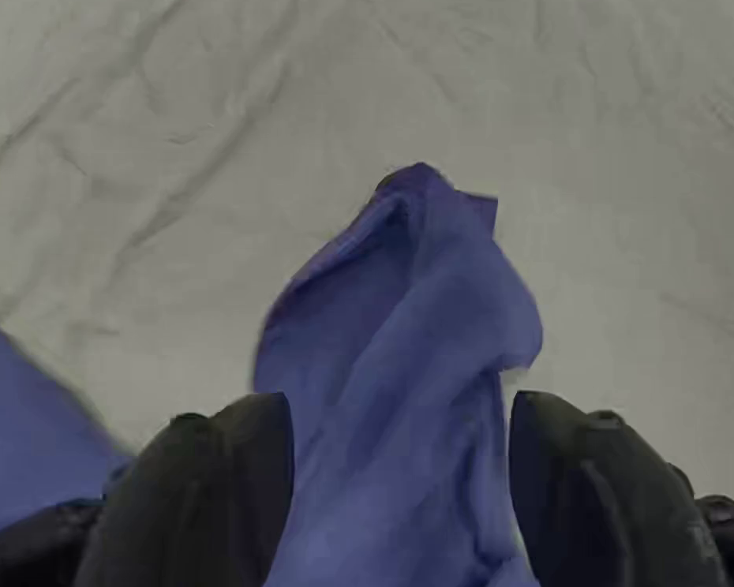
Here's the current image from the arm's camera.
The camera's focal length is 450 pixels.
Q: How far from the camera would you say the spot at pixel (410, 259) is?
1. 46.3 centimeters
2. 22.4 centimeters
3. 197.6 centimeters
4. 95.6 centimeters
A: 2
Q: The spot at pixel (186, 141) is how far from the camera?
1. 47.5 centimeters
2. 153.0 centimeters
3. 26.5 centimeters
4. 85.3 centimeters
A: 3
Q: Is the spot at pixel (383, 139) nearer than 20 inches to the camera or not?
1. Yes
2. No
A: 1
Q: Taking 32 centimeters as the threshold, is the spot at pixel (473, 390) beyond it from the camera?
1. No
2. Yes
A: 1
